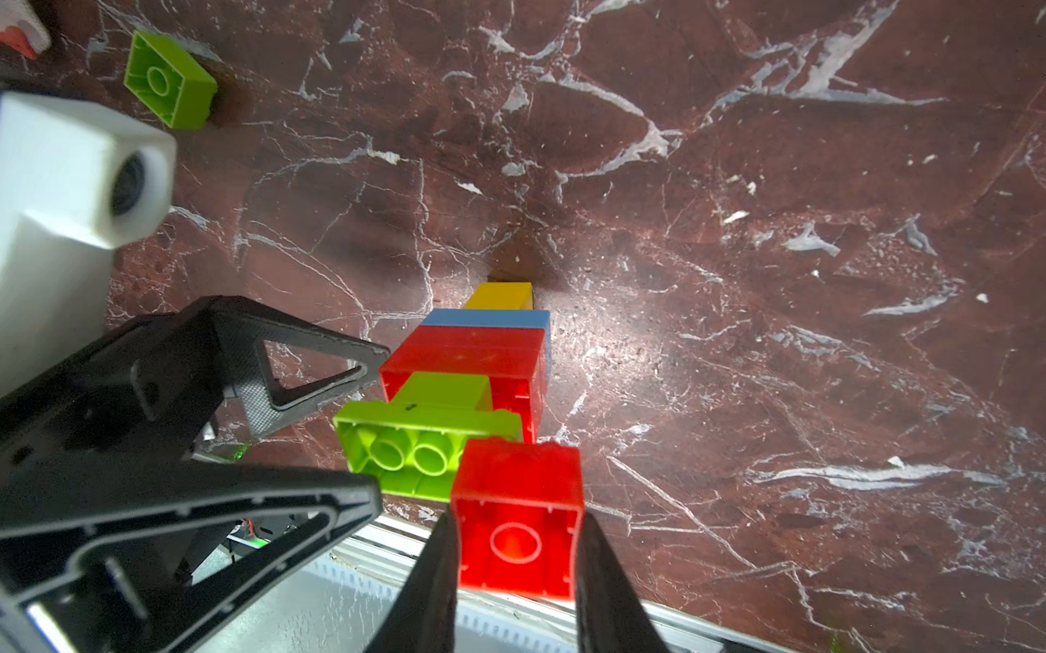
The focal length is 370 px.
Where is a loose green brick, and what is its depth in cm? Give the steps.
Pixel: (169, 78)
Endpoints: (145, 104), (191, 55)
Apparent size = √((191 − 145)² + (104 − 55)²) = 67 px
Actual size ≈ 3.8 cm
Distance = focal length × actual size / apparent size = 370 × 3.8 / 67 = 21.0 cm
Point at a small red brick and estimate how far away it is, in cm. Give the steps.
Pixel: (518, 498)
Endpoints: (451, 510), (582, 524)
Apparent size = √((582 − 451)² + (524 − 510)²) = 132 px
Actual size ≈ 3.2 cm
Distance = focal length × actual size / apparent size = 370 × 3.2 / 132 = 9.0 cm
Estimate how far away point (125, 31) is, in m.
0.22
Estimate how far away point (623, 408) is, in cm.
25.1
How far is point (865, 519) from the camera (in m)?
0.25
